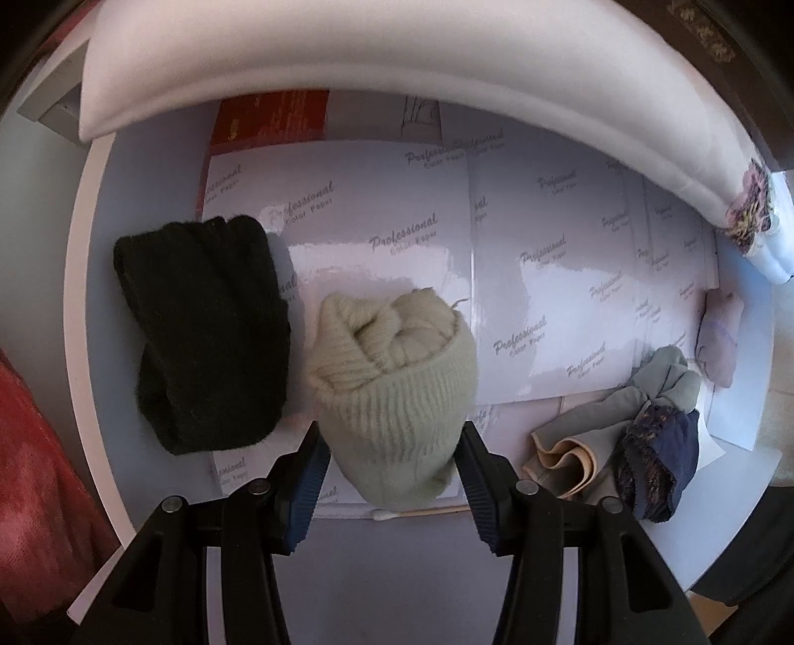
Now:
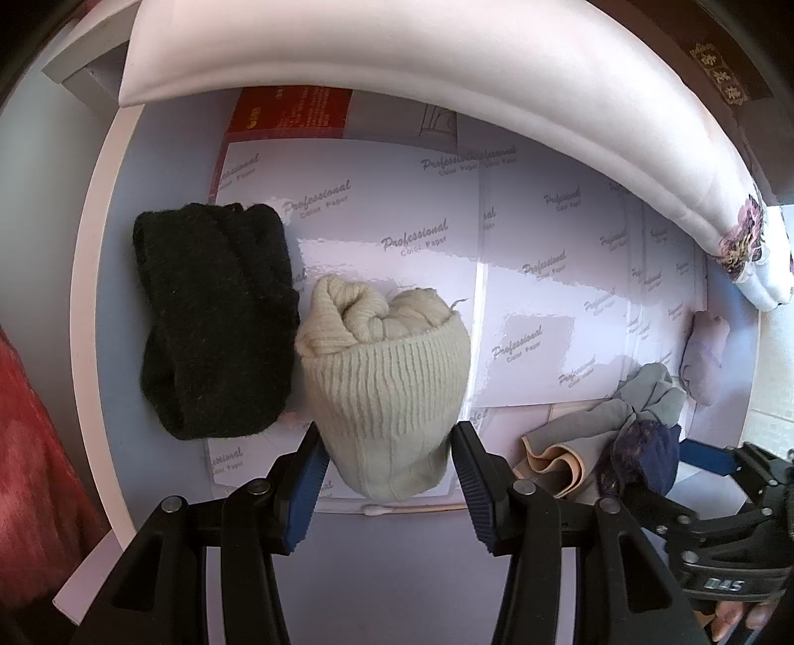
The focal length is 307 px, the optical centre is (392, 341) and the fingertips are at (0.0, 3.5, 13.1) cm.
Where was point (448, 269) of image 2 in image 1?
[441, 265]
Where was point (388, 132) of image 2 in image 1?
[367, 129]
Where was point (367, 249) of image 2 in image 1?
[356, 251]
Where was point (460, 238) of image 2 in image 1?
[451, 232]
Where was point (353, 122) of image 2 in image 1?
[333, 122]
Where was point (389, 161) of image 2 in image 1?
[370, 159]
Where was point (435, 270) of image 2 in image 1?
[429, 267]
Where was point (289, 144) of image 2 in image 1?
[270, 151]
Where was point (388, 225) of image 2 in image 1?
[376, 224]
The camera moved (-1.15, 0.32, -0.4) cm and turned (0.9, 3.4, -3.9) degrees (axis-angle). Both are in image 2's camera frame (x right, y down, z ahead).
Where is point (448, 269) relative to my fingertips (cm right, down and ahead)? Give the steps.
Match in image 1: (441, 265)
Lens distortion: small
Corrected for the turn = (441, 265) rotated by (-0.9, -3.4, 3.9) degrees = (427, 274)
Disparity in x = 427 - 448 = -21 px
Pixels from centre = 427 - 392 = 35 px
Depth = (focal length * move right - pixels from centre * move ahead) / disparity = (307 * (-1.15) - 35 * (-0.4)) / (-21) = (-353.05 - (-14)) / (-21) = -339.05 / (-21) = 16.1 cm
Right of the camera = (x - centre x) * depth / focal length = (448 - 392) * 16.1 / 307 = 2.9 cm
Down from the camera = (y - centre y) * depth / focal length = (269 - 341) * 16.1 / 307 = -3.8 cm
From the fingertips = (right, down, depth) - fingertips = (2.9, -3.8, 16.1) - (0.0, 3.5, 13.1) = (2.9, -7.3, 3.0) cm
Between the fingers? no
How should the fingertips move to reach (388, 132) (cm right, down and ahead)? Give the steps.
Match in image 1: (367, 129)
Lens distortion: large, but it mostly cancels out here
Corrected for the turn = (367, 129) rotated by (-0.9, -3.4, 3.9) degrees = (363, 133)
Disparity in x = 363 - 388 = -25 px
Pixels from centre = 363 - 392 = -29 px
Depth = (focal length * move right - pixels from centre * move ahead) / disparity = (307 * (-1.15) - (-29) * (-0.4)) / (-25) = (-353.05 - 11.6) / (-25) = -364.65 / (-25) = 14.6 cm
Right of the camera ~ -0.3 cm
Down from the camera ~ -12.0 cm
From the fingertips = (right, down, depth) - fingertips = (-0.3, -12.0, 14.6) - (0.0, 3.5, 13.1) = (-0.3, -15.5, 1.5) cm
Between the fingers? no
